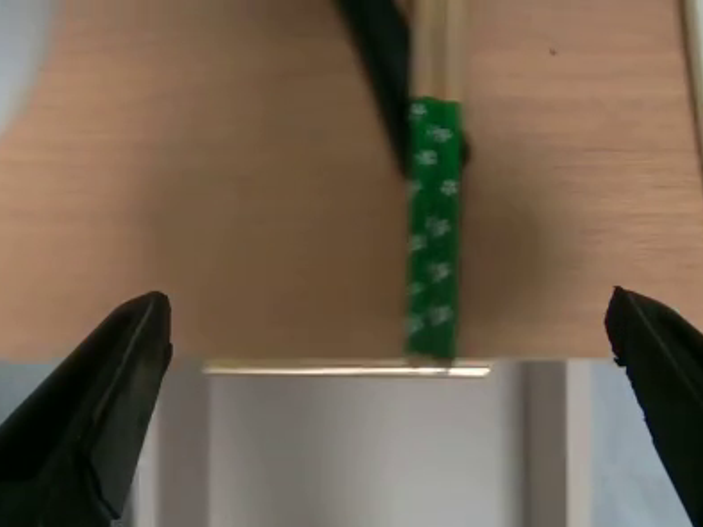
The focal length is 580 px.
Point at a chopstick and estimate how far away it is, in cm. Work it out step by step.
Location: (441, 172)
Edges: (411, 180), (459, 181)
Size in pixels = sqrt((459 - 411)^2 + (181 - 180)^2) = 48 px
Actual size: about 1.5 cm
Distance = focal length * actual size / size in pixels = 580 * 1.5 / 48 = 18.1 cm
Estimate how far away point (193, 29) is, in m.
0.199
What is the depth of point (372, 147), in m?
0.192
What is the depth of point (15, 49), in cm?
18.8
